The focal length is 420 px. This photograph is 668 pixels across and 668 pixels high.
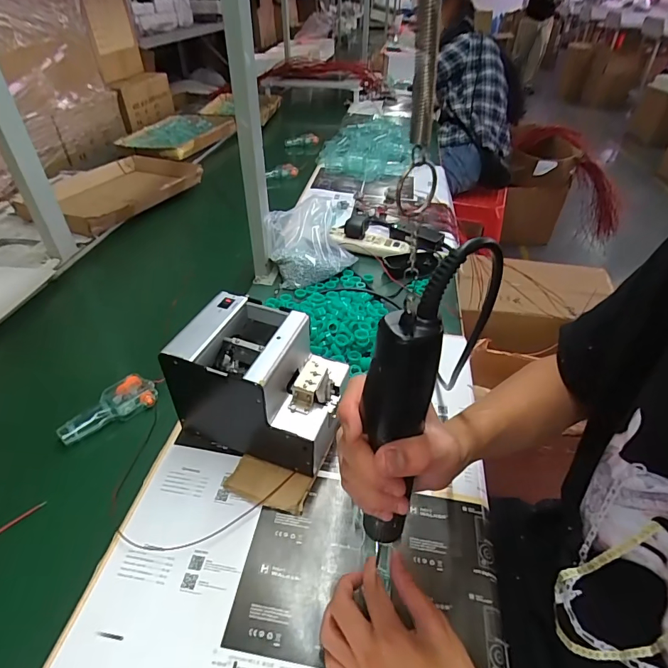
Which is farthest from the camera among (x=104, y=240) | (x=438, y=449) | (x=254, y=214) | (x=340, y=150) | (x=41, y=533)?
(x=340, y=150)

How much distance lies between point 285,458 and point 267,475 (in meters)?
0.029

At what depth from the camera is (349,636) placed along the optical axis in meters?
0.339

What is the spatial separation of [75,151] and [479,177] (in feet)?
4.899

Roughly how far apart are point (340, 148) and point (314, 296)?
873 millimetres

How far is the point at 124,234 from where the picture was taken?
986 mm

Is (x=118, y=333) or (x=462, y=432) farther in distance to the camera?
(x=118, y=333)

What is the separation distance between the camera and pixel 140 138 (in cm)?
137.8

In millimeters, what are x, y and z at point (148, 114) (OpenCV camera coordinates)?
(-837, -991, 1871)

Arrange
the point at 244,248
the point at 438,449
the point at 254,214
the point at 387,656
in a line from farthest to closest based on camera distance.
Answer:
the point at 244,248 → the point at 254,214 → the point at 387,656 → the point at 438,449

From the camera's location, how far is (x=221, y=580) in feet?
1.363

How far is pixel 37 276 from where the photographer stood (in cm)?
83.2

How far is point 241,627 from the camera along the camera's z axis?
38.8 centimetres

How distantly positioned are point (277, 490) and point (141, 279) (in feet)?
2.458

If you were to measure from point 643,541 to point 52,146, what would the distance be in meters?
1.748

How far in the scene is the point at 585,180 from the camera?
229.9cm

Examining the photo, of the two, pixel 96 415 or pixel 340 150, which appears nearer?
pixel 96 415

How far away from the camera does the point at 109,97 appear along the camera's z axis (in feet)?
5.062

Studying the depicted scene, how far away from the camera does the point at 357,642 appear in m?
0.332

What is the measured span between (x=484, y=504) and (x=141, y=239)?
0.938 m

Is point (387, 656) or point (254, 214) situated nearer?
point (387, 656)

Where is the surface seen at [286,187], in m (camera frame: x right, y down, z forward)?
(-0.144, -0.447, 1.263)

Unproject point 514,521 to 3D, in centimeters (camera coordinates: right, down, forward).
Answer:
(25.4, 26.4, 58.3)
